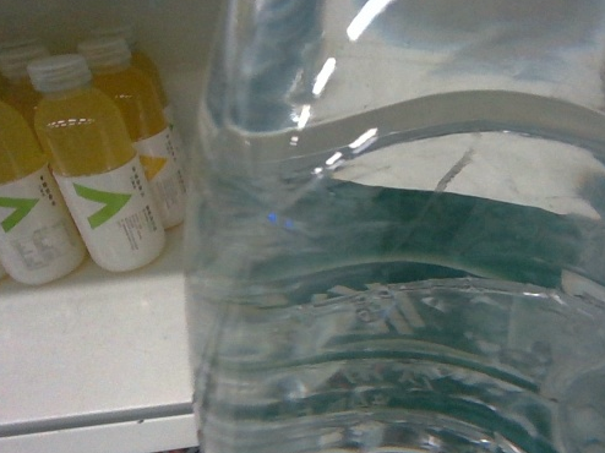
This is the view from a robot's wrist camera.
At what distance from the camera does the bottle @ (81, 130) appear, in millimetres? 367 mm
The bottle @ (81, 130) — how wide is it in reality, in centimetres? 6.2 cm
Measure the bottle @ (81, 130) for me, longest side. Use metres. 0.183 m
